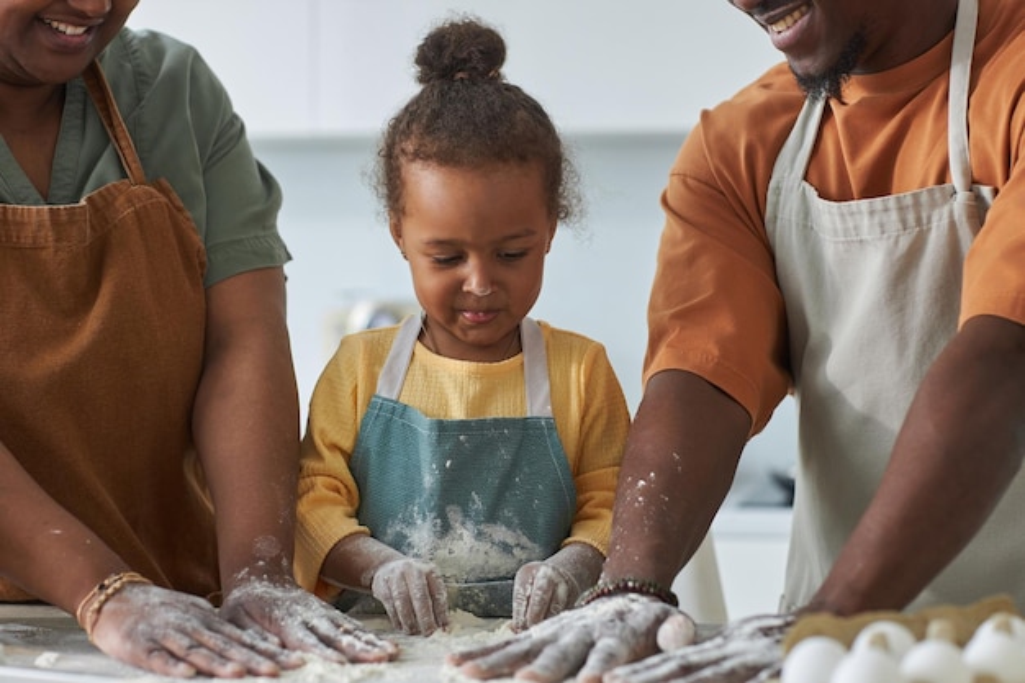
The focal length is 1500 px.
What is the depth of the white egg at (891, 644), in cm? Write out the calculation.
Opposite edges: (858, 634), (915, 644)
True span ≈ 3.5 cm
Apparent span = sqrt((915 - 858)^2 + (644 - 634)^2) = 58 px
Depth = focal length * true span / apparent span = 1500 * 3.5 / 58 = 90.5 cm
